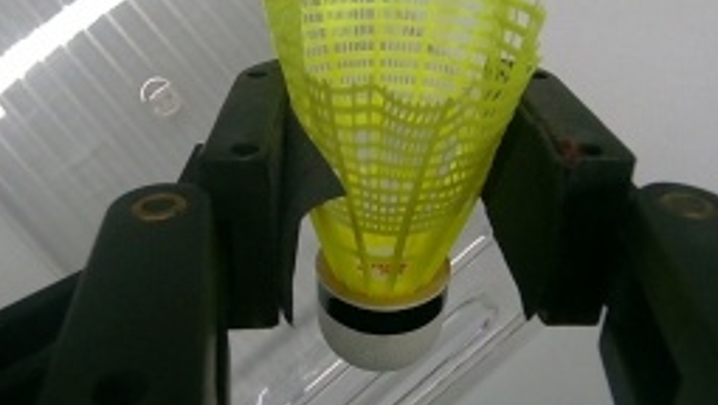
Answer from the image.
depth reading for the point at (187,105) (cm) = 23.1
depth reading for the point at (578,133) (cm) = 8.5
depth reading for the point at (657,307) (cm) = 7.0
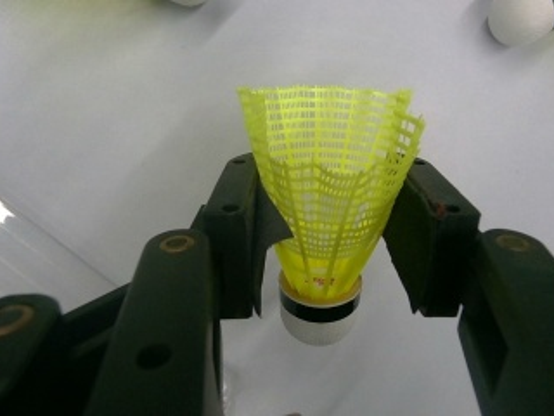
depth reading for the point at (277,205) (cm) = 9.7
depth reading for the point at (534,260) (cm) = 6.7
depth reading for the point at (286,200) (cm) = 9.5
